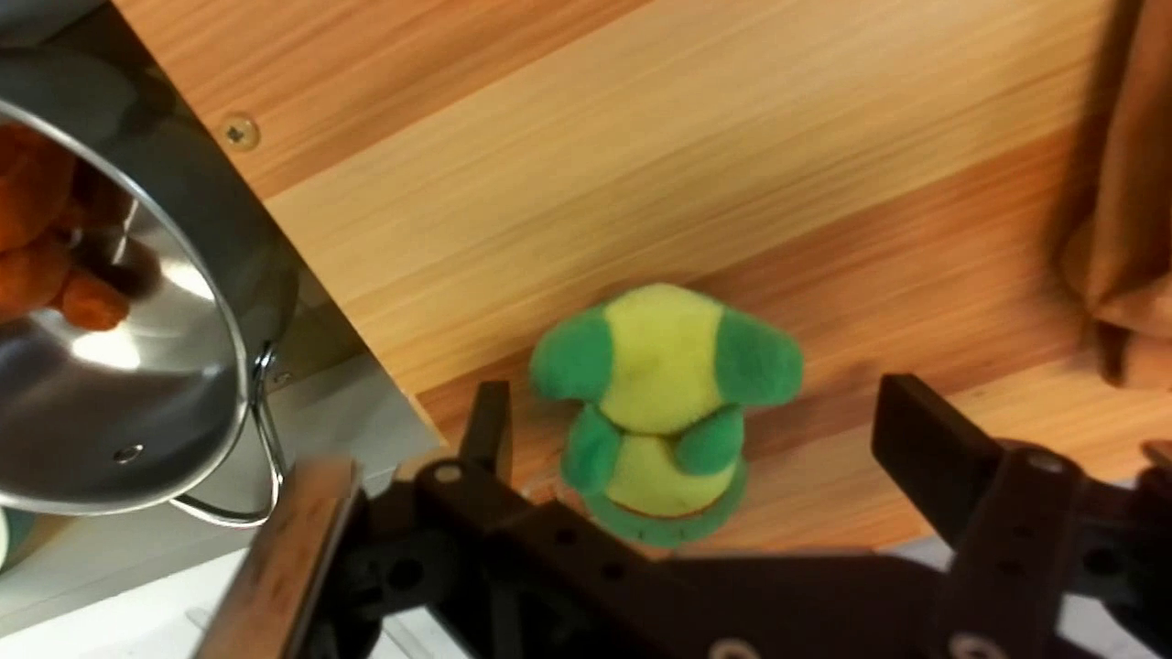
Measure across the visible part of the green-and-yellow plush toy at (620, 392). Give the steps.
Actual span ≈ 5.0 cm
Edges: (536, 348), (741, 455)
Span in pixels = sqrt((741 - 536)^2 + (455 - 348)^2) = 231 px
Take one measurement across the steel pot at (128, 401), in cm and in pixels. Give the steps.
Actual span ≈ 11.4 cm
Edges: (148, 102), (148, 505)
Span in pixels = 505 - 102 = 403 px
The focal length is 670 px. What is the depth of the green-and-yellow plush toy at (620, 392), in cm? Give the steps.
Depth = focal length * actual span / span in pixels = 670 * 5.0 / 231 = 14.5 cm
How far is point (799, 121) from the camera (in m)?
0.139
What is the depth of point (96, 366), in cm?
22.8
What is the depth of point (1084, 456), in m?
0.180
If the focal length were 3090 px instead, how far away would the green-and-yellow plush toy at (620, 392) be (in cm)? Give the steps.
Depth = focal length * actual span / span in pixels = 3090 * 5.0 / 231 = 66.9 cm
